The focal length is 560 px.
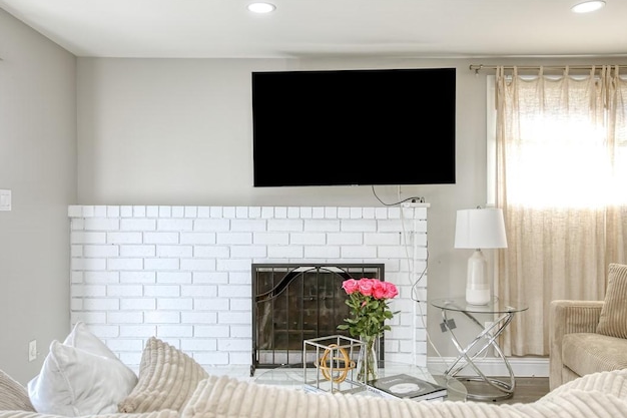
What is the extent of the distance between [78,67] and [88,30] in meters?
0.68

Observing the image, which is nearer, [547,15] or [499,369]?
[547,15]

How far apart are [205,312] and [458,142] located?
2207 mm

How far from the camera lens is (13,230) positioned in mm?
3251

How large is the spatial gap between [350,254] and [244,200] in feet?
2.83

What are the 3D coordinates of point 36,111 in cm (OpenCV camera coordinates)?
(-174, -61, 352)

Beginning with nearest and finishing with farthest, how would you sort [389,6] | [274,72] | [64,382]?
[64,382] → [389,6] → [274,72]

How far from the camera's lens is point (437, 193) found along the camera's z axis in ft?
13.5

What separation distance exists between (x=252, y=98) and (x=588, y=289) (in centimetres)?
273

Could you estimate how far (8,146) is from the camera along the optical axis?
3206 millimetres

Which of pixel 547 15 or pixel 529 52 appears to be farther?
pixel 529 52

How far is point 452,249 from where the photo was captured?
4115mm

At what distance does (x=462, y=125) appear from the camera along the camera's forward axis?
412 centimetres

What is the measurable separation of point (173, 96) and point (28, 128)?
1.04m

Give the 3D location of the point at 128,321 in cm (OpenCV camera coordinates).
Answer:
(-132, 80, 400)

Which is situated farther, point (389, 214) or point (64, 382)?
point (389, 214)

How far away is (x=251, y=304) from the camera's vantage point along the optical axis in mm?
3971

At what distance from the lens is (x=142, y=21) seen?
3.32 meters

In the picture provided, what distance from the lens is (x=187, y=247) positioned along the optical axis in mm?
3993

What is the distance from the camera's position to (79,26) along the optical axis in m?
3.41

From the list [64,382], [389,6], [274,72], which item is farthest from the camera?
[274,72]

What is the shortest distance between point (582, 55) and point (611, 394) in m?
3.74

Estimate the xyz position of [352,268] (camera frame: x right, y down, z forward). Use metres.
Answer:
(0.27, 0.42, 3.93)
